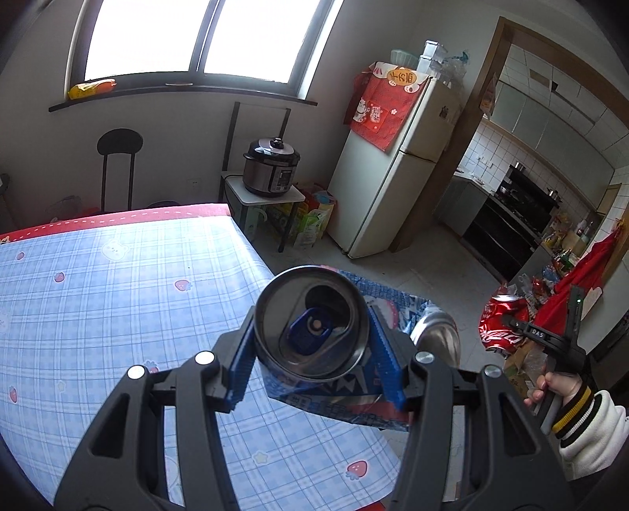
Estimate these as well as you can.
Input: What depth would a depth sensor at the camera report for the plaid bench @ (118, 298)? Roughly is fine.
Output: The distance between the lens and the plaid bench @ (118, 298) is 1 foot.
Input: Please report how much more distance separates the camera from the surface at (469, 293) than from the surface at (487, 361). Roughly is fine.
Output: The range offset of the surface at (469, 293) beyond the surface at (487, 361) is 2 feet.
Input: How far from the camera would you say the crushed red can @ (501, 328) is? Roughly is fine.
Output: The crushed red can @ (501, 328) is at a depth of 1 foot.
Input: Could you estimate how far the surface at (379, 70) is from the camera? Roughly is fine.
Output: The estimated depth of the surface at (379, 70) from the camera is 4 feet.
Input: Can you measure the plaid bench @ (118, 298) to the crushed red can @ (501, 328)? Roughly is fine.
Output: distance from the plaid bench @ (118, 298) to the crushed red can @ (501, 328) is roughly 2 feet
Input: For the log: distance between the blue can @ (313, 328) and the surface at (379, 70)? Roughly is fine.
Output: The straight-line distance between the blue can @ (313, 328) and the surface at (379, 70) is 5 feet.
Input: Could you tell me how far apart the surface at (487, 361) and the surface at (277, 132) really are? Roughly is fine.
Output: The surface at (487, 361) and the surface at (277, 132) sit about 7 feet from each other.
